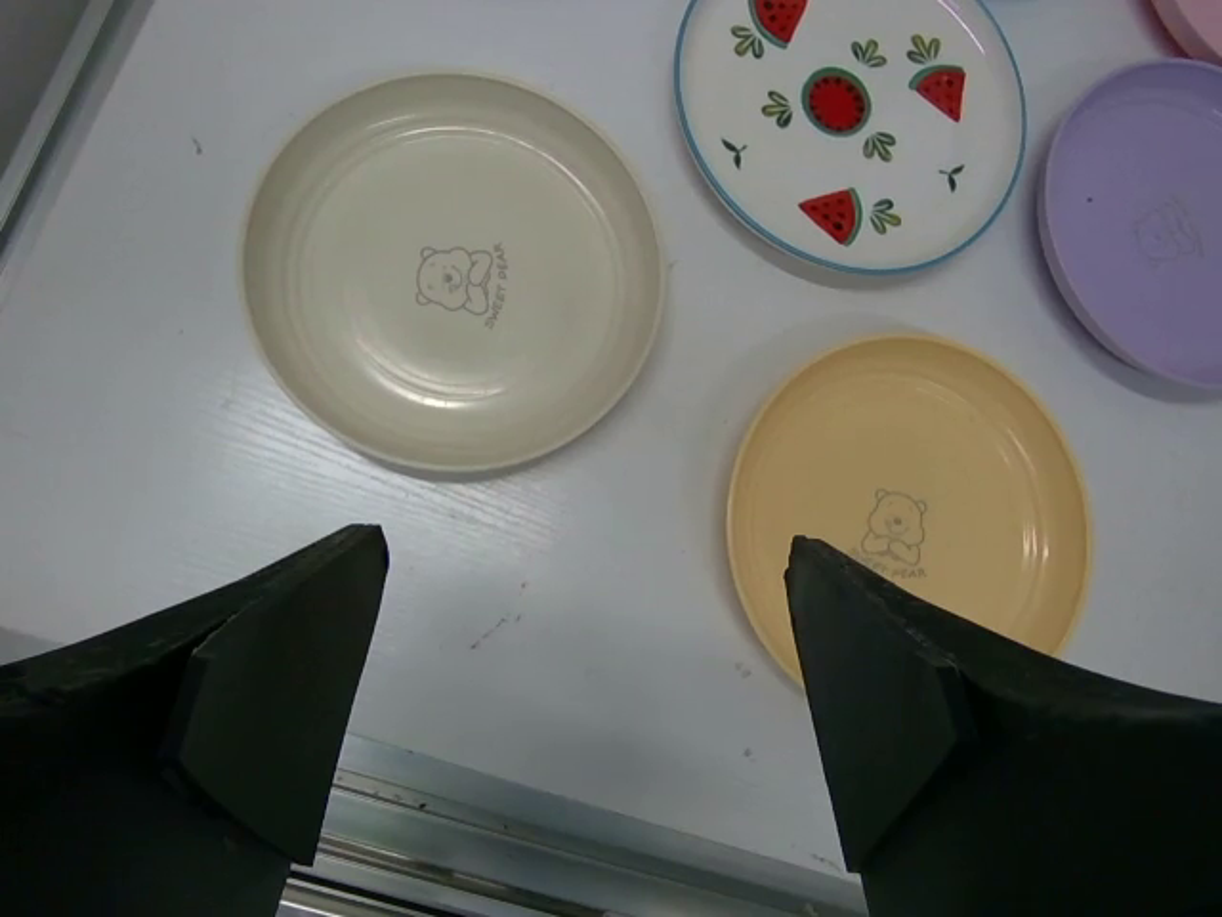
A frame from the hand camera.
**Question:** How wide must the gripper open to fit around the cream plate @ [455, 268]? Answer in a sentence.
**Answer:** The width of the cream plate @ [455, 268] is 8.1 in.

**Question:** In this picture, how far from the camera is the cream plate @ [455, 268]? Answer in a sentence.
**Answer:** In camera coordinates, the cream plate @ [455, 268] has a depth of 14.8 in.

